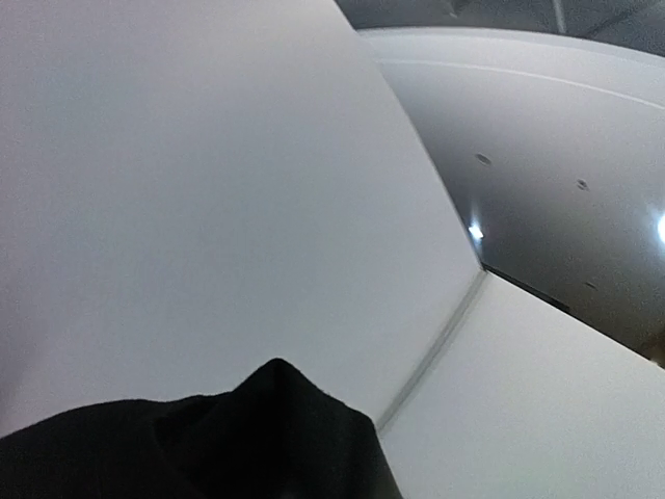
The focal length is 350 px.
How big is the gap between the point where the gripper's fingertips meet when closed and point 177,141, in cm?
31.3

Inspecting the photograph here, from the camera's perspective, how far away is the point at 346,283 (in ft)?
1.84

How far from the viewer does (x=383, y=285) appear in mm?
635

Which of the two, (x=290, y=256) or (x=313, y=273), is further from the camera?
(x=313, y=273)

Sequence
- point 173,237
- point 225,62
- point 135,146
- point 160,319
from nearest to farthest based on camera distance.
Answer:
point 135,146 < point 225,62 < point 173,237 < point 160,319

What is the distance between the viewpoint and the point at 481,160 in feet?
7.01

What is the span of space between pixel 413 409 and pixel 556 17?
67.03 inches

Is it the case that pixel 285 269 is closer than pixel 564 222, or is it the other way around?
pixel 285 269

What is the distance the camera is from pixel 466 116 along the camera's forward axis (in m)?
1.89

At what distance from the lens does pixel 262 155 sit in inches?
14.81

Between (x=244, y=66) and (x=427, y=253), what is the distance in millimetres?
504

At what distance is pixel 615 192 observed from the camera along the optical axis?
1.48 m

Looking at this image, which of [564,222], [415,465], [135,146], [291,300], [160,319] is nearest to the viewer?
[135,146]

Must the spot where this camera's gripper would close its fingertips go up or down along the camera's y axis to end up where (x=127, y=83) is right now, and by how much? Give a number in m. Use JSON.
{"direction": "up", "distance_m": 0.208}

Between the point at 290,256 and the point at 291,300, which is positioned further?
the point at 291,300

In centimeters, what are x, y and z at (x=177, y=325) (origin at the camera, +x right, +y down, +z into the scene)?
(-19.4, 8.3, 38.5)

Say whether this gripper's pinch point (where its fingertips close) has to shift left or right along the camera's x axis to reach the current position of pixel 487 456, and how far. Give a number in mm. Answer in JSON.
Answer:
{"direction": "right", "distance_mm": 40}

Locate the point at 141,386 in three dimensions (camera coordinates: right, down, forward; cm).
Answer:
(-25.0, 16.4, 37.6)

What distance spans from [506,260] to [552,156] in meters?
1.53

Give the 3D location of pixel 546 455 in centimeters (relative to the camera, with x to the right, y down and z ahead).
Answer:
(50.2, 48.2, 65.4)

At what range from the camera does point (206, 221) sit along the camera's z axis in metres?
0.36

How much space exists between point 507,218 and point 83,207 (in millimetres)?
2691

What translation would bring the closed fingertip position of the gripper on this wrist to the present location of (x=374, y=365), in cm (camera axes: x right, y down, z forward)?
(7.6, 18.4, 64.4)

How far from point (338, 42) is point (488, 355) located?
79.9 cm

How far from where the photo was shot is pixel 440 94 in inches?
73.52

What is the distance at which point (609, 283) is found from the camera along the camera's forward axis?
2089 millimetres

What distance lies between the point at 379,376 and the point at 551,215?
1928mm
